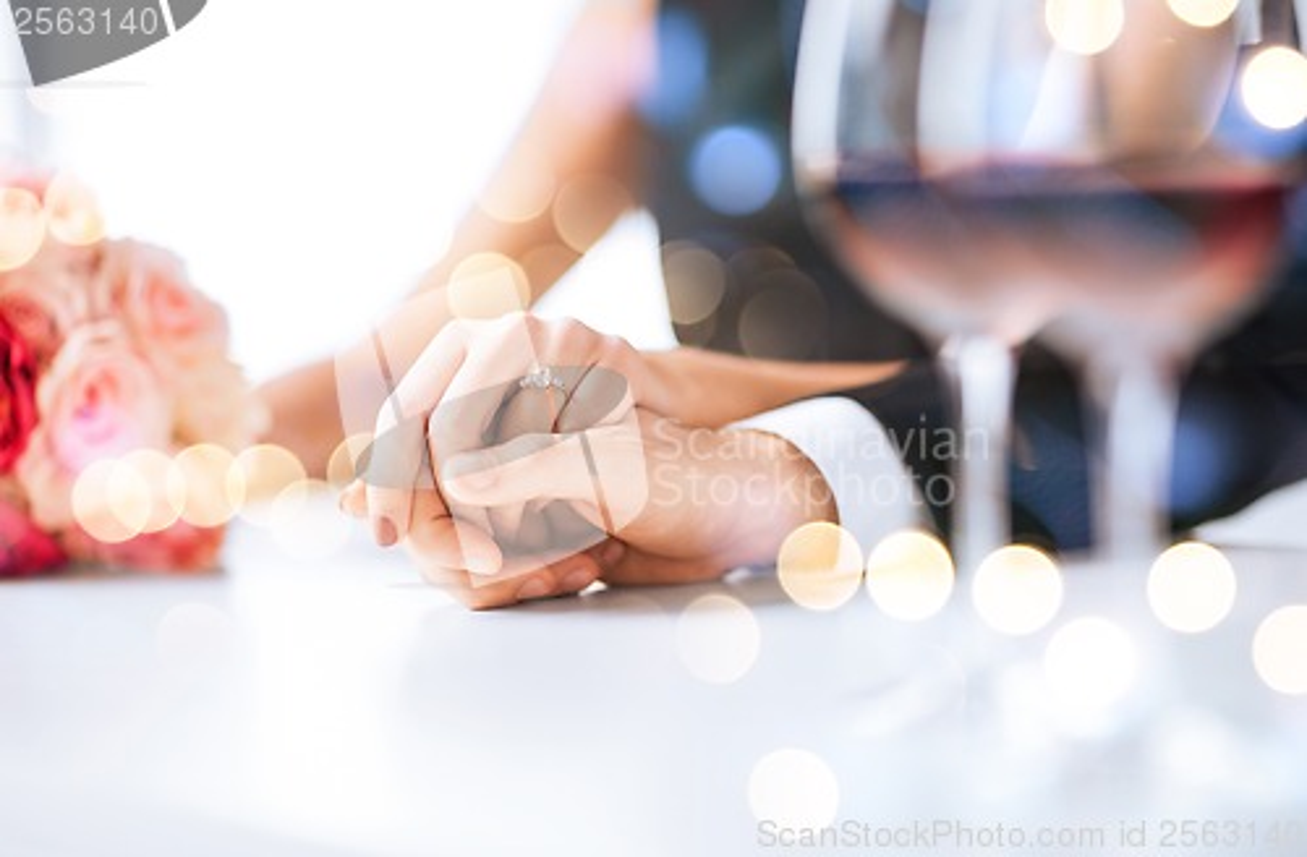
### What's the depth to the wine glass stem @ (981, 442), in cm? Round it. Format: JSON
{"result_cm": 64}

